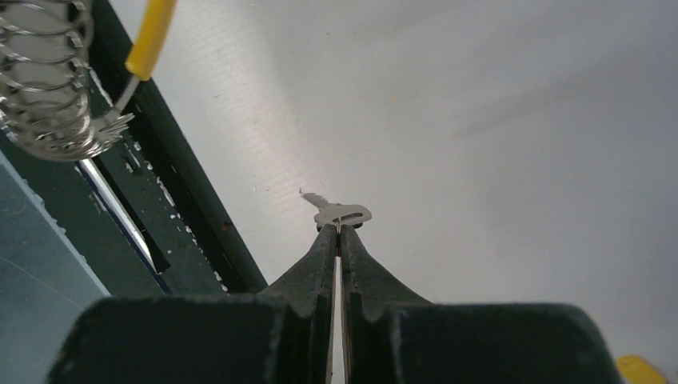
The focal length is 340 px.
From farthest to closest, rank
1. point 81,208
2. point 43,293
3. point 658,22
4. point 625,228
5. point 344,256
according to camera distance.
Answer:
point 43,293
point 81,208
point 625,228
point 658,22
point 344,256

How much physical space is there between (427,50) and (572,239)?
0.616ft

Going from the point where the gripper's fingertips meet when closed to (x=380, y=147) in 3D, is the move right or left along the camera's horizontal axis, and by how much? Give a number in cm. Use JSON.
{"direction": "right", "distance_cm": 3.1}

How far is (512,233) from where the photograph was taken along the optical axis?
0.901ft

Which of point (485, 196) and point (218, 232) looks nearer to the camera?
point (485, 196)

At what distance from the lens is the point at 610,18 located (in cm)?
21.1

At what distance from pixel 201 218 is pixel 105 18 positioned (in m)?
0.17

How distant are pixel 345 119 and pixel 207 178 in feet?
0.42

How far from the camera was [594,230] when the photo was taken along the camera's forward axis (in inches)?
10.49

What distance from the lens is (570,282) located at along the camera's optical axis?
0.29m

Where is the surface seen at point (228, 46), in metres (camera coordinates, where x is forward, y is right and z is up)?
(0.241, -0.080, 0.103)

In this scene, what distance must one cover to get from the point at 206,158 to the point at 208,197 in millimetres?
38

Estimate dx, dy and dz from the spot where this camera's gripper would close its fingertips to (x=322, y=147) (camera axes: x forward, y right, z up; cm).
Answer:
(11.3, -1.3, 5.1)

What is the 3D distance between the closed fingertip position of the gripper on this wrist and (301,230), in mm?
150

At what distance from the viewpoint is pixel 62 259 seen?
332 millimetres

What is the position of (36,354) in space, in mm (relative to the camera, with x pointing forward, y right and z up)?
(393, -352, -187)

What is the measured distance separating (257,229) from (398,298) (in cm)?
24.0

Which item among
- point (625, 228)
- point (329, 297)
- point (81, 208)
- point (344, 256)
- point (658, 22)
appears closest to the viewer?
point (329, 297)

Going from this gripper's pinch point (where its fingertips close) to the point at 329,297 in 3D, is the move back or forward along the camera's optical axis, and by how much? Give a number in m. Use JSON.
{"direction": "back", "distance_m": 0.074}

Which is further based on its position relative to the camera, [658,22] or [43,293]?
[43,293]

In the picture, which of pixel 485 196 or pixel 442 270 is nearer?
pixel 485 196

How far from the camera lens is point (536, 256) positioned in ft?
0.92

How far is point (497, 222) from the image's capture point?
0.893 feet

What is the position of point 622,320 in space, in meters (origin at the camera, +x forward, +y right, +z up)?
(0.296, 0.244, -0.112)

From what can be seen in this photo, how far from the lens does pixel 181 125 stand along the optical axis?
26.8cm

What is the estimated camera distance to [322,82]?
9.59 inches
